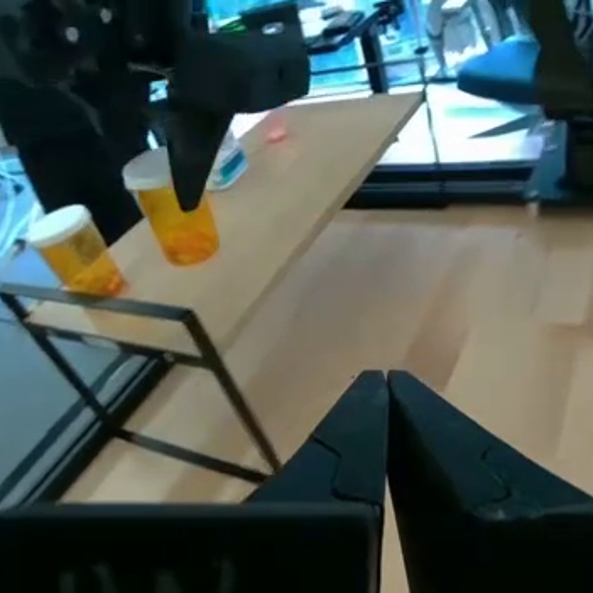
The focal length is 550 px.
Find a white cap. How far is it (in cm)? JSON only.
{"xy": [63, 222], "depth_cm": 39.5}
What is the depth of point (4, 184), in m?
3.939
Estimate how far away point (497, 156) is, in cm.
68.4
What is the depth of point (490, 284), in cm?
54.0
